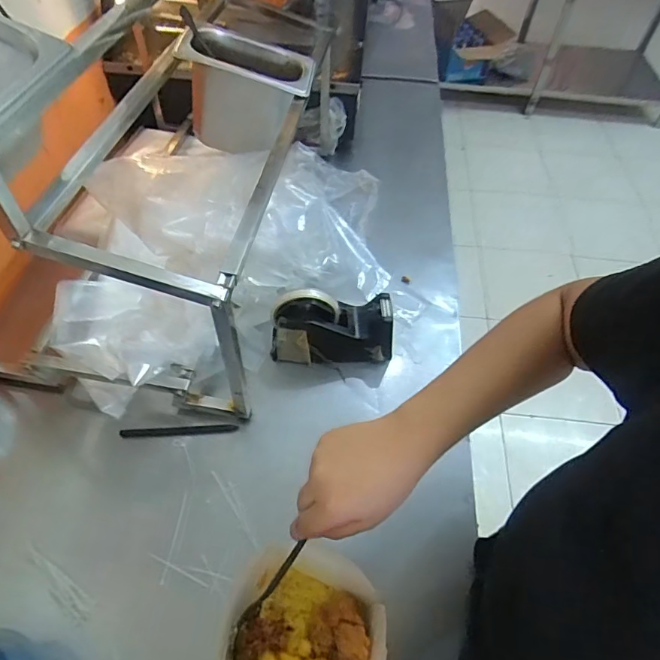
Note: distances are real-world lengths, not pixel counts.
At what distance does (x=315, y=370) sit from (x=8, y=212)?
388 mm

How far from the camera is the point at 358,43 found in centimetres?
85.1

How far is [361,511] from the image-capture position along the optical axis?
1.123 ft

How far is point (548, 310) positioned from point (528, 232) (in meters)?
1.918

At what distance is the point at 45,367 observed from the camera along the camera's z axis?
1.879 feet

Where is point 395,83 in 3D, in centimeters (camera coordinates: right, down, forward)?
(16.0, -60.7, 118.5)

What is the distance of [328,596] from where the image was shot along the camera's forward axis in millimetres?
449

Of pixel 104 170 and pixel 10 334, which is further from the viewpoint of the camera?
pixel 10 334

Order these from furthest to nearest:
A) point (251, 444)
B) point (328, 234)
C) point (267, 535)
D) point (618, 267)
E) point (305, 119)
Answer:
point (618, 267)
point (305, 119)
point (328, 234)
point (251, 444)
point (267, 535)

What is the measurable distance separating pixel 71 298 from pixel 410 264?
0.495m

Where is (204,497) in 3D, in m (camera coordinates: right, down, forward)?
(-0.140, 0.187, 0.538)

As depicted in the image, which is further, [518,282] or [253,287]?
[518,282]

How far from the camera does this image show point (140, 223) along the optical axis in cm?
59.3

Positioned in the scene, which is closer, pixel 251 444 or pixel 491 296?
pixel 251 444

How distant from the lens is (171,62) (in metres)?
0.611

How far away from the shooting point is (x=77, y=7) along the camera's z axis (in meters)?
0.779

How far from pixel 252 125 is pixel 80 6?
405mm

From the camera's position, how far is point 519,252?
2.099m

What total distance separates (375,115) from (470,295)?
93.0 centimetres

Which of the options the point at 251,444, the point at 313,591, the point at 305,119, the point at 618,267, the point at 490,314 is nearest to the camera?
the point at 313,591

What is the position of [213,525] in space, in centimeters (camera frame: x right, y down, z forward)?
(-12.5, 21.1, 51.9)

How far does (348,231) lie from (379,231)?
76mm

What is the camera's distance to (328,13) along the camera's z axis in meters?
0.832
